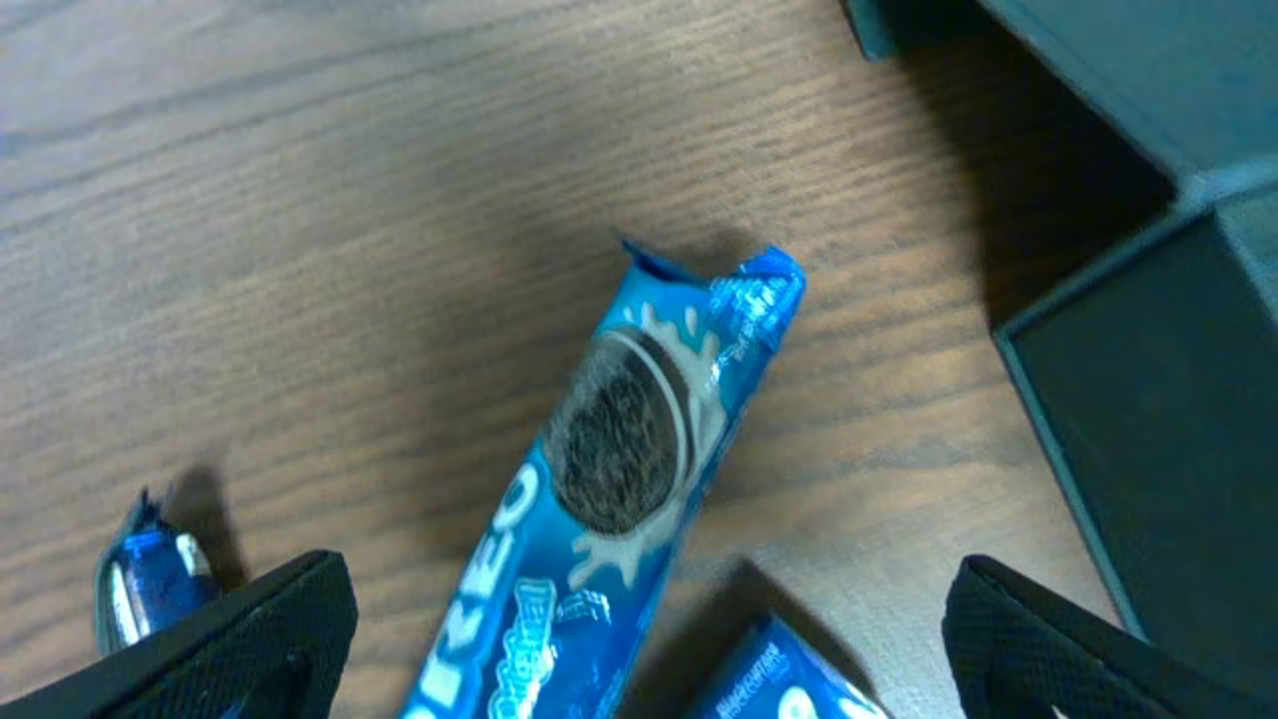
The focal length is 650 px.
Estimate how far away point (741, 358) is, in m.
0.156
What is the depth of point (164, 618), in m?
0.163
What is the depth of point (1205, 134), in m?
0.115
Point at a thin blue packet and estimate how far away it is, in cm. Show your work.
Pixel: (548, 618)
Opposite edges: (527, 455), (687, 528)
Apparent size = √((687 − 527)² + (528 − 455)²) = 176 px
Actual size ≈ 4.2 cm
Depth = focal length × actual size ÷ apparent size = 650 × 4.2 ÷ 176 = 15.5 cm
